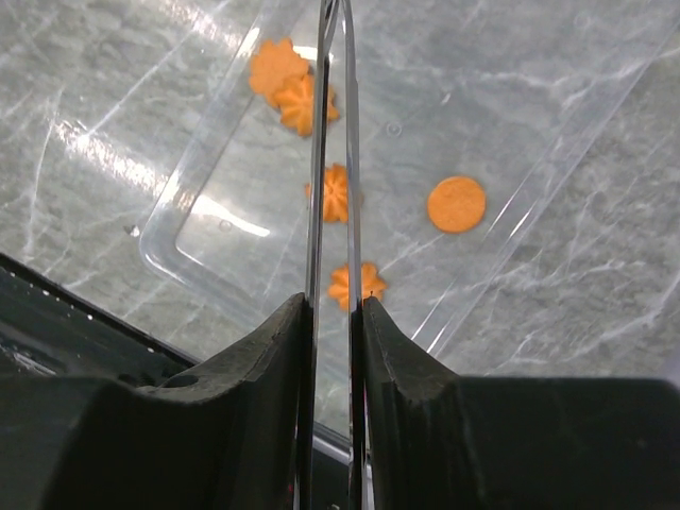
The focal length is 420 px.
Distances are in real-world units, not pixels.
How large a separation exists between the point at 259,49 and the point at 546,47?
204mm

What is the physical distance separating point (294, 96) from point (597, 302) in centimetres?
28.0

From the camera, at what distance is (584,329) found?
332 millimetres

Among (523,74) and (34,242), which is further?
(34,242)

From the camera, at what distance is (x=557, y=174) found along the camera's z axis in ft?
1.024

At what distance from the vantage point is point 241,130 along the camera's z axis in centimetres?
31.7

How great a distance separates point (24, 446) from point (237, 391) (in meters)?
0.038

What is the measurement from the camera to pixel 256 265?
334mm

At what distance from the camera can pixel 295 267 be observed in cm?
33.3

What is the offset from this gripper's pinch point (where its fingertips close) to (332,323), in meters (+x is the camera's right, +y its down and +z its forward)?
(-0.008, 0.039, 0.190)

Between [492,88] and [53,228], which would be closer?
[492,88]

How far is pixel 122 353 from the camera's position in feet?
1.151

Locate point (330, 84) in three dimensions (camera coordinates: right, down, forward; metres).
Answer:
(-0.013, -0.124, 0.308)

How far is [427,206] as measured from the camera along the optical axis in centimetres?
31.4

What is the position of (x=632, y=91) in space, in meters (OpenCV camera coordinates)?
(0.207, -0.117, 0.300)

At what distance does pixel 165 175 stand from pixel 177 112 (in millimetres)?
50

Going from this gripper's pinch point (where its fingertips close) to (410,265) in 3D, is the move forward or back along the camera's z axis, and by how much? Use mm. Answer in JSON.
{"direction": "forward", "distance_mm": 179}

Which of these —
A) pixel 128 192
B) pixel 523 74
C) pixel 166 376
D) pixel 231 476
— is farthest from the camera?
pixel 166 376

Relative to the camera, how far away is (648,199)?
313 millimetres

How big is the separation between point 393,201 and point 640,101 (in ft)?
0.631

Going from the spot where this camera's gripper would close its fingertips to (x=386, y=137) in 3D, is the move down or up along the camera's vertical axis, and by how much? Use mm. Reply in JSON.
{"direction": "up", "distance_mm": 105}

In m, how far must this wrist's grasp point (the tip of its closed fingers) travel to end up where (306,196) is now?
0.186

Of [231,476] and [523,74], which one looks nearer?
[231,476]

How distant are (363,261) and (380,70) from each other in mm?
143

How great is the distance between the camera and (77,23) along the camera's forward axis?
309 millimetres

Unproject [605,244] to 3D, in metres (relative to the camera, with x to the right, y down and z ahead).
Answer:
(0.199, -0.006, 0.320)

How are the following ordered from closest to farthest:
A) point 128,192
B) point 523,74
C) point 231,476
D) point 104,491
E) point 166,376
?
point 104,491 → point 231,476 → point 523,74 → point 128,192 → point 166,376
